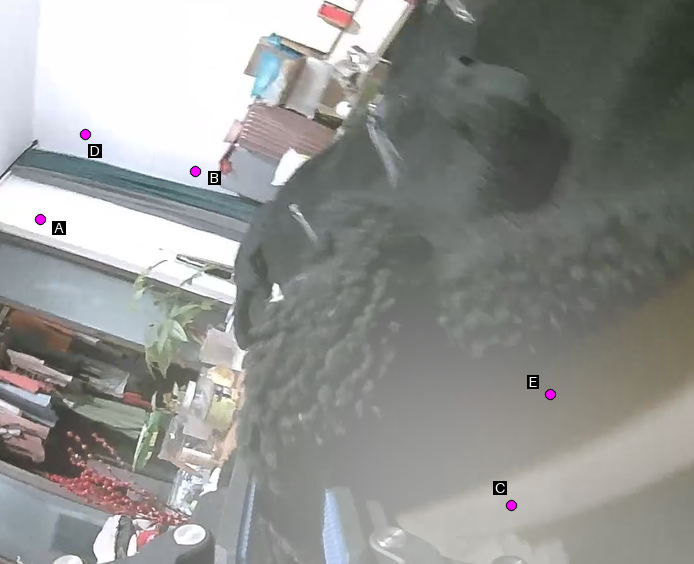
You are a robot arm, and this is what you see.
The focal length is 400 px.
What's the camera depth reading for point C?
~13cm
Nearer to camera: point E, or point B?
Point E
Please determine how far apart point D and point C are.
~355cm
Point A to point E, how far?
~339cm
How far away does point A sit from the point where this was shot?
~244cm
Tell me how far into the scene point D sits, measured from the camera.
~261cm
